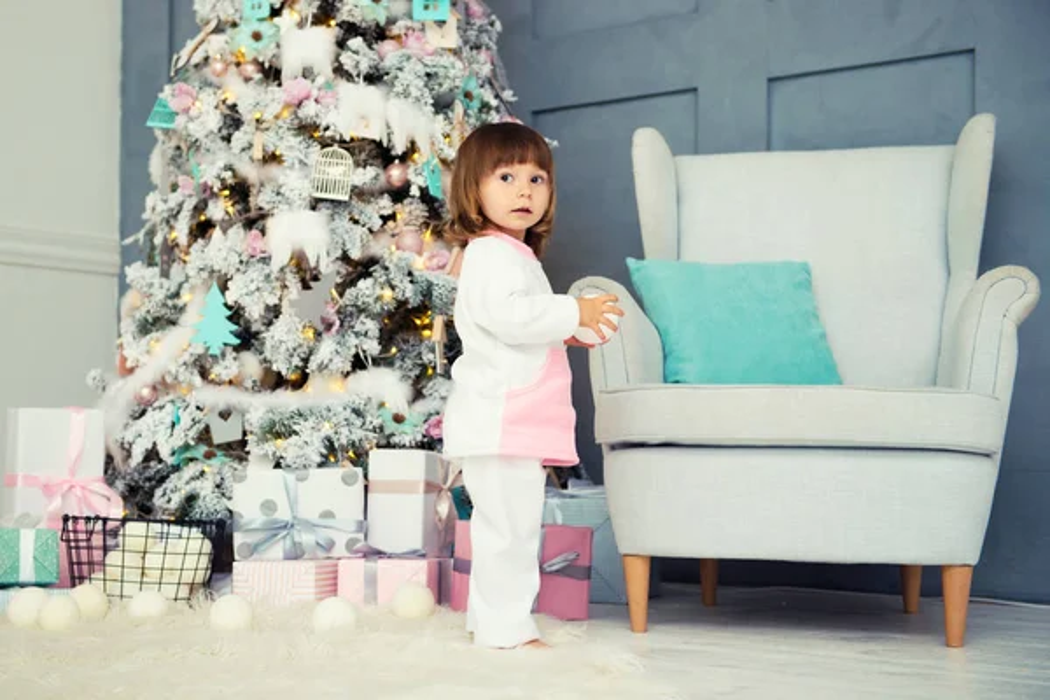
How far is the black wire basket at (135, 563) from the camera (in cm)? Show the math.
Edges: (65, 555), (231, 562)
Actual size ≈ 32.0 cm
Apparent size = √((231 − 65)² + (562 − 555)²) = 166 px
Focal length ≈ 1210 px
Depth = focal length × actual size ÷ apparent size = 1210 × 32.0 ÷ 166 = 233.3 cm
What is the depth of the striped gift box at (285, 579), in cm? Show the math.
Edges: (231, 583), (338, 581)
Actual size ≈ 20.1 cm
Apparent size = √((338 − 231)² + (583 − 581)²) = 107 px
Depth = focal length × actual size ÷ apparent size = 1210 × 20.1 ÷ 107 = 227.3 cm
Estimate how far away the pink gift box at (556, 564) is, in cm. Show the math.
Edges: (451, 570), (591, 570)
Actual size ≈ 25.9 cm
Apparent size = 591 − 451 = 140 px
Depth = focal length × actual size ÷ apparent size = 1210 × 25.9 ÷ 140 = 223.8 cm
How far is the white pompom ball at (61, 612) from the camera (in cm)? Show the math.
Edges: (38, 614), (79, 614)
Actual size ≈ 6.7 cm
Apparent size = 79 − 38 = 41 px
Depth = focal length × actual size ÷ apparent size = 1210 × 6.7 ÷ 41 = 197.7 cm
